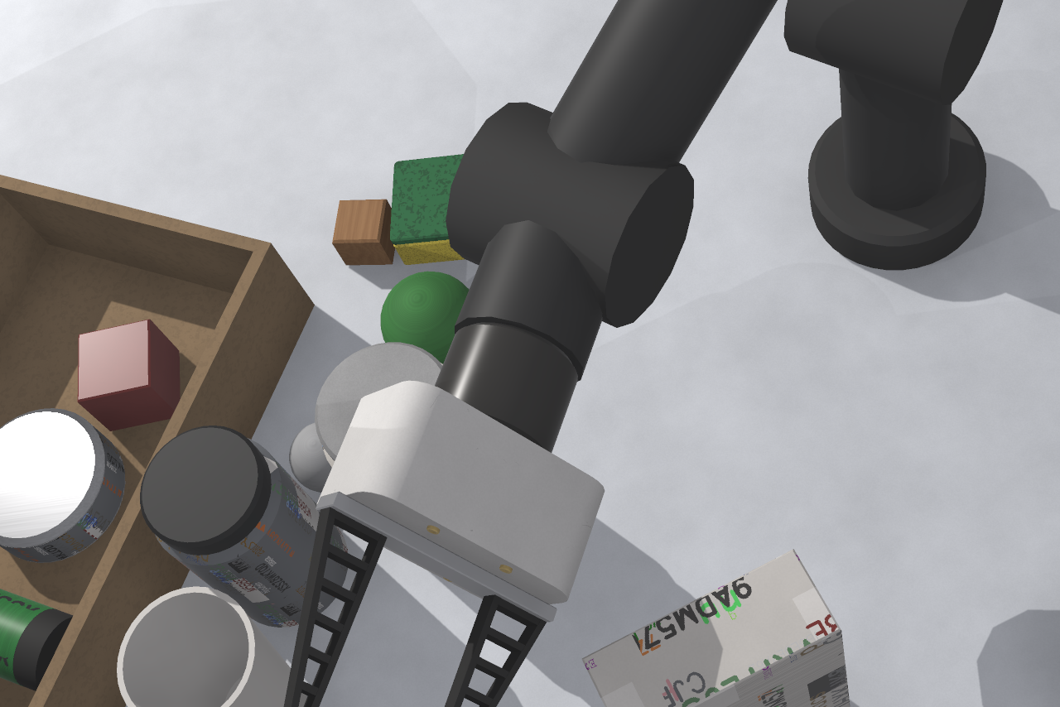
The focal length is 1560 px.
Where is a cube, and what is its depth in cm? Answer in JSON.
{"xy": [363, 233], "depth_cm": 92.0}
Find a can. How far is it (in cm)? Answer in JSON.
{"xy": [56, 485], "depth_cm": 87.8}
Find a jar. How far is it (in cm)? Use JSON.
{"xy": [237, 521], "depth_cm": 73.8}
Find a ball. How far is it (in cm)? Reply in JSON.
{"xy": [424, 311], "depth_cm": 85.8}
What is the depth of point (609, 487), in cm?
84.9
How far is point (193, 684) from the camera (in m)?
0.81
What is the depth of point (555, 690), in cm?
80.6
